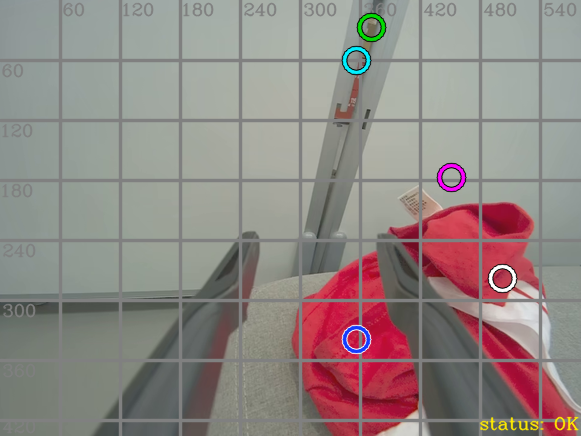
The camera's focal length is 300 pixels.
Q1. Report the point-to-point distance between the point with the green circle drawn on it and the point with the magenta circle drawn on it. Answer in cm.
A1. 34.7

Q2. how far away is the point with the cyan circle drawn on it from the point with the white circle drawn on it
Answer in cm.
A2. 41.5

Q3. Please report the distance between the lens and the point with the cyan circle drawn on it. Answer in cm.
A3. 46.7

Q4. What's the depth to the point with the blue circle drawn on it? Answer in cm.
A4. 19.9

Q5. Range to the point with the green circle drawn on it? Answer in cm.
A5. 44.9

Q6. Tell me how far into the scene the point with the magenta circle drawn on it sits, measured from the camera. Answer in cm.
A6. 61.7

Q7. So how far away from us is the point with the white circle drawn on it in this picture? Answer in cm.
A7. 17.2

